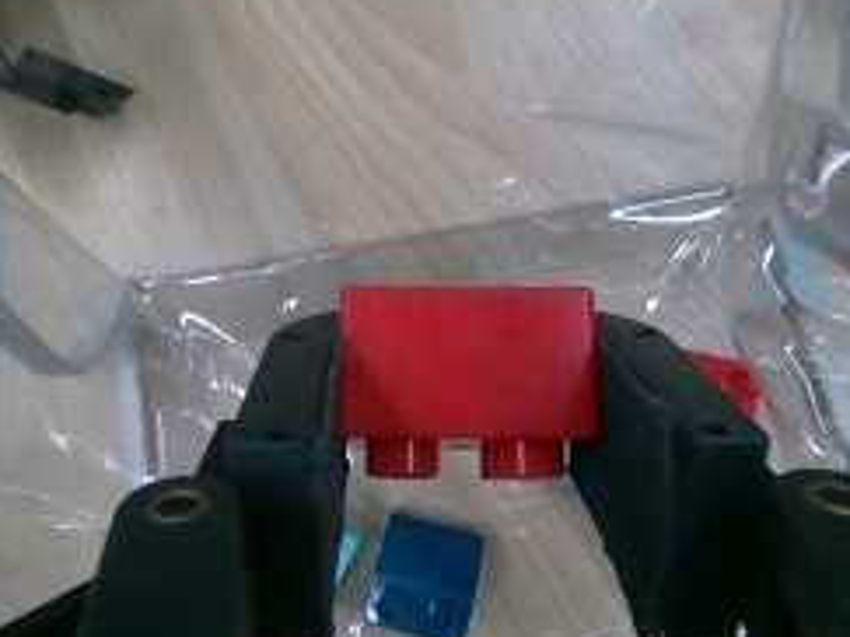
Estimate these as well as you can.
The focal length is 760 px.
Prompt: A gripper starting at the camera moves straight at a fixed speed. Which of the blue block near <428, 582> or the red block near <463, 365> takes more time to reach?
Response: the blue block

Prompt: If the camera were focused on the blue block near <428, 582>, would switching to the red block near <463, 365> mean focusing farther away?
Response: no

